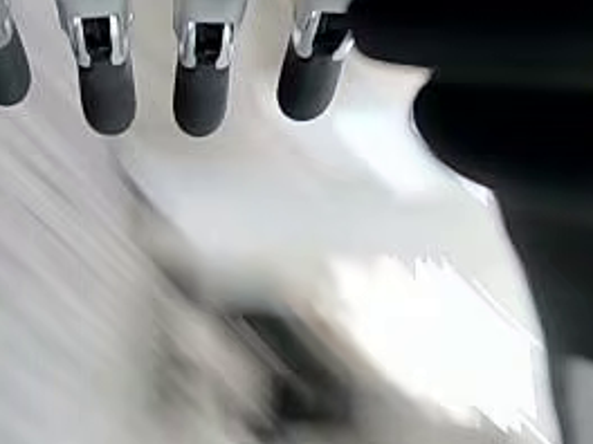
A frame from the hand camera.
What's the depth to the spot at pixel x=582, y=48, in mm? It's roughly 109 mm from the lens.
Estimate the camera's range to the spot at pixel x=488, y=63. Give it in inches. 4.7 in, roughly.
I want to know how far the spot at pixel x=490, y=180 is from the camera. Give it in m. About 0.147 m.
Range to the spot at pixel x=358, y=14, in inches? Estimated at 5.3 in.
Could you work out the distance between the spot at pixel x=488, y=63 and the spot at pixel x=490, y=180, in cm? Close to 3.2 cm.
